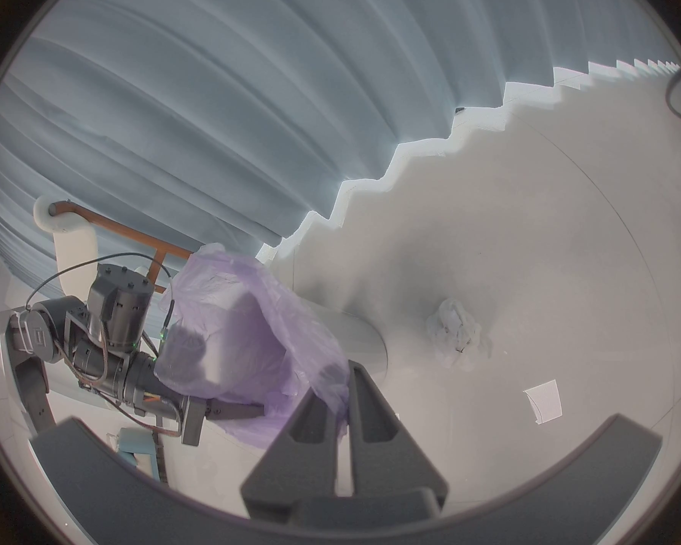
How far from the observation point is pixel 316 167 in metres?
0.49

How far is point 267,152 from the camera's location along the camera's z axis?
39.5cm

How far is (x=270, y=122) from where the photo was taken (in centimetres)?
37.4

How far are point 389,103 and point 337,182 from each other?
26.1 cm

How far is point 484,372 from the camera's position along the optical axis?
0.773ft

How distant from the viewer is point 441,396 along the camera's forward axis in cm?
26.3

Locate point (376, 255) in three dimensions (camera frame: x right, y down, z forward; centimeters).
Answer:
(8.3, -3.9, 44.5)

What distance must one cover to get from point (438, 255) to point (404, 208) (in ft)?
0.49

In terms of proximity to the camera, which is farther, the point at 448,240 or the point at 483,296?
the point at 448,240

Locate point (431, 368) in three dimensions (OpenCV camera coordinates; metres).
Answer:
(0.151, 0.162, 0.293)

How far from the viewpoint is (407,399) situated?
29.8 cm

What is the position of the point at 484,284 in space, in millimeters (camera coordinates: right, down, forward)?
(236, 21, 279)

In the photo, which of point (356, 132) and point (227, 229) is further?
point (227, 229)

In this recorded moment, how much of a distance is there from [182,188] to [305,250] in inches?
16.70

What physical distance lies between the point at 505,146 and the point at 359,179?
40.1cm

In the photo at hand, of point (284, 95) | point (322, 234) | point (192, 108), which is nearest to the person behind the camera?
point (192, 108)

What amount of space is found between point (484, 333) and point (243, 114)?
624 mm

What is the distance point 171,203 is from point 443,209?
2.623 ft

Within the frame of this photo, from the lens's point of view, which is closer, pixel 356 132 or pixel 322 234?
pixel 356 132

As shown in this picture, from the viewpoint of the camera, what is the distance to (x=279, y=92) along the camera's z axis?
0.34 meters

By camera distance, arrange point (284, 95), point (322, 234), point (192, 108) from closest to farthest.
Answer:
point (192, 108) → point (284, 95) → point (322, 234)

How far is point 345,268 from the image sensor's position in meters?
0.49

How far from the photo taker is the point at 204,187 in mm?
468
